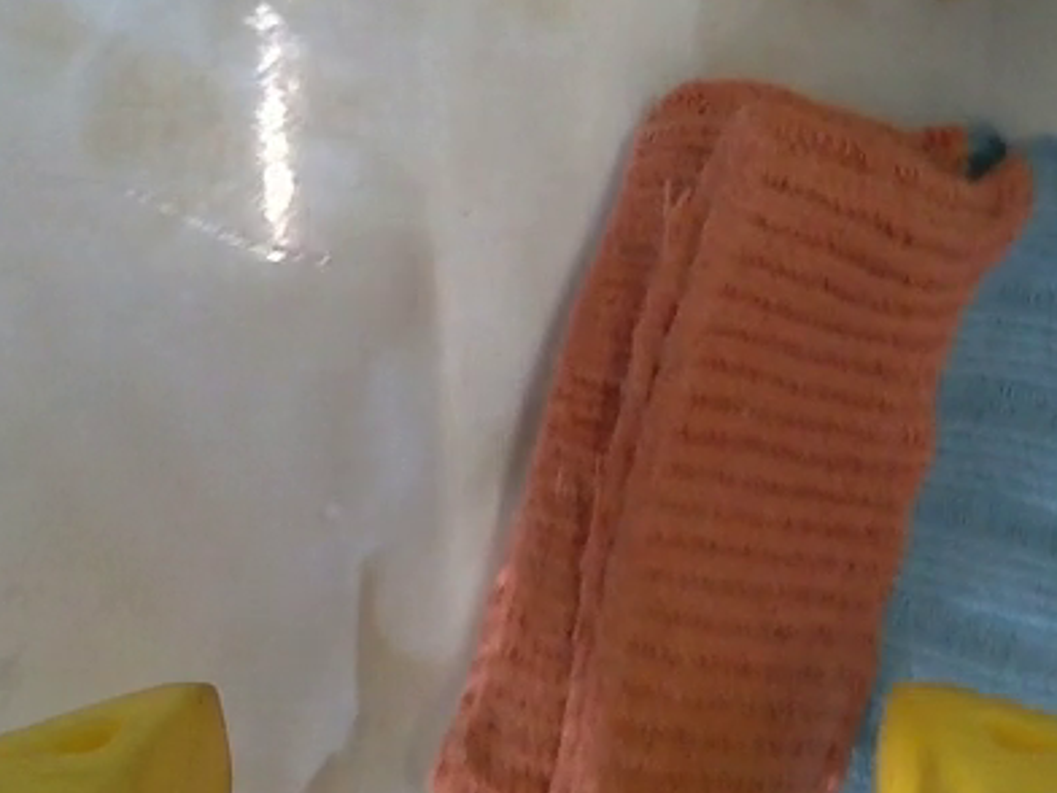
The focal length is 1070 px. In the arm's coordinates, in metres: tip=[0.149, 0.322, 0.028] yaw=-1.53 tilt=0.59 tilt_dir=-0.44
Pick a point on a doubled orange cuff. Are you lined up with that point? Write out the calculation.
Doubled orange cuff: at (723, 489)
Going straight down, the gripper lands at: (528, 713)
Offset right in the image ≈ 0.019 m
Offset up in the image ≈ 0.021 m
Image right, in the arm's axes = (cos(yaw), sin(yaw)) = (cos(-1.53), sin(-1.53)) = (0.041, -0.999)
Image up, in the arm's axes = (-sin(yaw), cos(yaw)) = (0.999, 0.041)
Move = offset right · image right + offset up · image up = 0.019 · (0.041, -0.999) + 0.021 · (0.999, 0.041) = (0.022, -0.018) m
Target = tip + move = (0.149, 0.322) + (0.022, -0.018) = (0.171, 0.304) m
Length of the move = √(0.022² + (-0.018)²) = 0.028 m
Lined up (within 0.02 m)? 0.028 ≥ 0.02, so no
